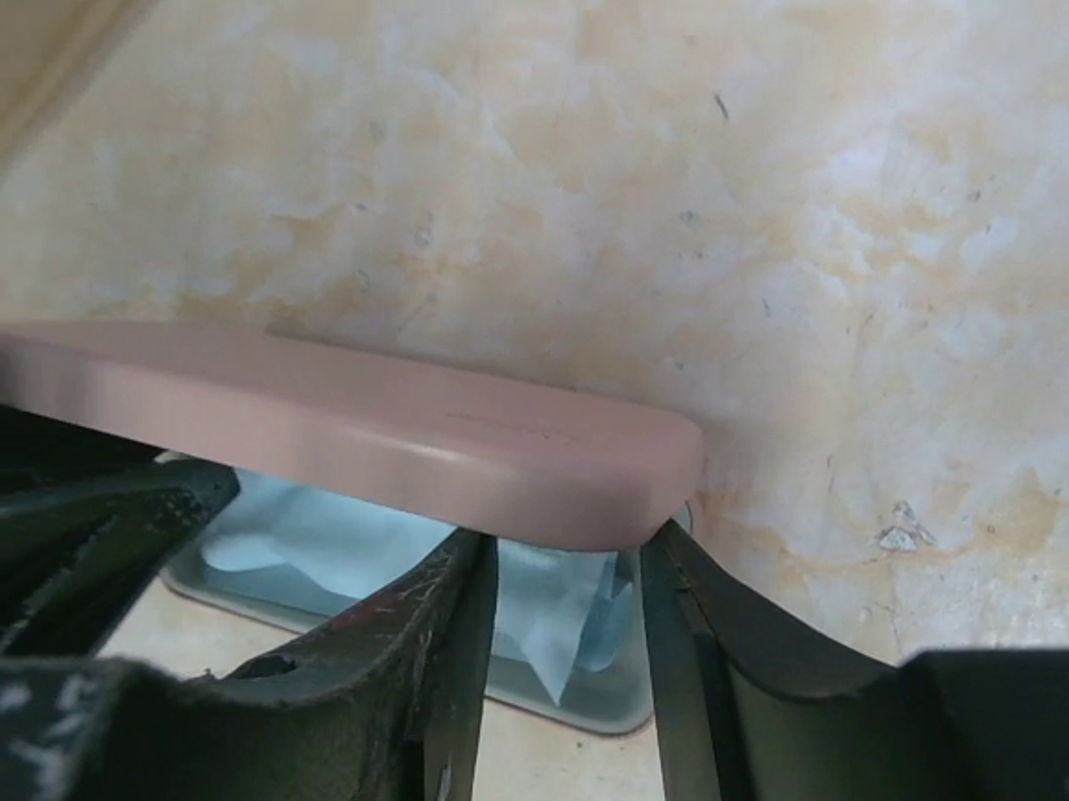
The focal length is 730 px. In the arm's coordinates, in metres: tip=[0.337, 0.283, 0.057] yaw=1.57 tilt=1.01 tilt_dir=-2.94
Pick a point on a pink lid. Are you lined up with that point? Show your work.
Pink lid: at (506, 458)
Going straight down, the gripper lands at: (572, 526)
Error right in the picture ≈ 0.001 m
Error up in the picture ≈ 0.012 m
Picture right, in the arm's axes = (cos(yaw), sin(yaw)) = (cos(1.57), sin(1.57)) = (0.001, 1.000)
Picture up, in the arm's axes = (-sin(yaw), cos(yaw)) = (-1.000, 0.001)
Move = error right · picture right + error up · picture up = 0.001 · (0.001, 1.000) + 0.012 · (-1.000, 0.001) = (-0.012, 0.001) m
Goal = tip + move = (0.337, 0.283) + (-0.012, 0.001) = (0.325, 0.284) m
Length of the move = √((-0.012)² + 0.001²) = 0.012 m
Lined up (within 0.02 m)? 0.012 < 0.02, so yes
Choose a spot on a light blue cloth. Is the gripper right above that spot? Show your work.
Light blue cloth: at (564, 608)
Going straight down, the gripper lands at: (572, 526)
Error right in the picture ≈ -0.011 m
Error up in the picture ≈ -0.020 m
Picture right, in the arm's axes = (cos(yaw), sin(yaw)) = (cos(1.57), sin(1.57)) = (0.001, 1.000)
Picture up, in the arm's axes = (-sin(yaw), cos(yaw)) = (-1.000, 0.001)
Move = error right · picture right + error up · picture up = -0.011 · (0.001, 1.000) + (-0.020) · (-1.000, 0.001) = (0.020, -0.011) m
Goal = tip + move = (0.337, 0.283) + (0.020, -0.011) = (0.357, 0.272) m
Length of the move = √(0.020² + (-0.011)²) = 0.023 m
Lined up (within 0.02 m)? 0.023 ≥ 0.02, so no
